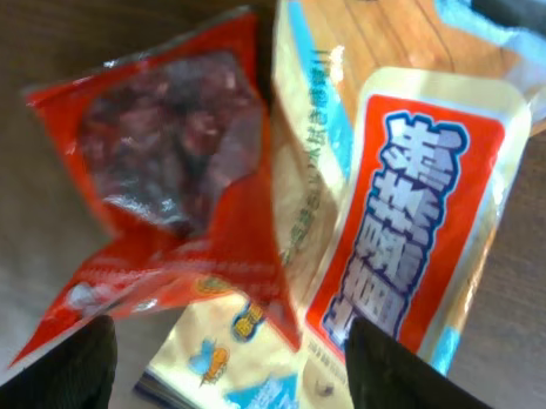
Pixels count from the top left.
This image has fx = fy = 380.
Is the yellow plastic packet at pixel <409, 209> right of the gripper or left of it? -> right
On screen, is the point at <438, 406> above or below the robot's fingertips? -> below
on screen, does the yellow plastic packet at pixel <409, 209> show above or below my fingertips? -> above
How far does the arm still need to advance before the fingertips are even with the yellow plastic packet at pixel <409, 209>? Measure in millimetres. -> 21
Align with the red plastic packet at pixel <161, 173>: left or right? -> left
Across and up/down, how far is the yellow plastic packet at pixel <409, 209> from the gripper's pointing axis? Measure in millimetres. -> 49 right; 25 up
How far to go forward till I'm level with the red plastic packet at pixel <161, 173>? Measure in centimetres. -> 7.1
